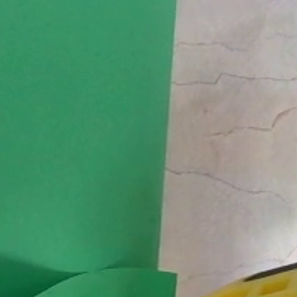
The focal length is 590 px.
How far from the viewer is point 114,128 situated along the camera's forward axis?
5.75 inches

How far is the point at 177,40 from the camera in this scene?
0.160 metres

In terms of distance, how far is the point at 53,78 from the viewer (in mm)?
131

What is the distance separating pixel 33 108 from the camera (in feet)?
0.417

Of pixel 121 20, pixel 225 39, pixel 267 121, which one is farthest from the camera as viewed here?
pixel 267 121

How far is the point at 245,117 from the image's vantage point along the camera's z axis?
0.188m

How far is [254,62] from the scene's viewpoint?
189mm

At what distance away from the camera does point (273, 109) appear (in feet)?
0.659

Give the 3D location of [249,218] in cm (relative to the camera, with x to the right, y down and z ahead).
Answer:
(3.3, 2.3, 19.7)

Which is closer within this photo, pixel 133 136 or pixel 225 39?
pixel 133 136

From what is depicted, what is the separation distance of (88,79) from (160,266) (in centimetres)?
5.9

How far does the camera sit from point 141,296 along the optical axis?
153 millimetres

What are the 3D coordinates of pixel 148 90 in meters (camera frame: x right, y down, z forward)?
(0.000, -0.015, 0.154)

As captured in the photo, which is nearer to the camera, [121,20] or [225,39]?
[121,20]

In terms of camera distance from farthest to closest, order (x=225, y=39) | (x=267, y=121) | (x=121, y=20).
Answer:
(x=267, y=121) > (x=225, y=39) > (x=121, y=20)

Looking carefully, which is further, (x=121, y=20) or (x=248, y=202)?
(x=248, y=202)

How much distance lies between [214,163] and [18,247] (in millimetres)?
73

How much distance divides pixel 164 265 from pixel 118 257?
0.020 meters

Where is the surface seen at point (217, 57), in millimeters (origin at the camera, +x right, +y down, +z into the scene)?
(19, -26, 174)

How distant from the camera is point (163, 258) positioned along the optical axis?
0.544ft

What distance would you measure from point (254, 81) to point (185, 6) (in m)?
0.040

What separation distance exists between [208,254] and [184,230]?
1.6 centimetres

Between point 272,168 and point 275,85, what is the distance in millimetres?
27
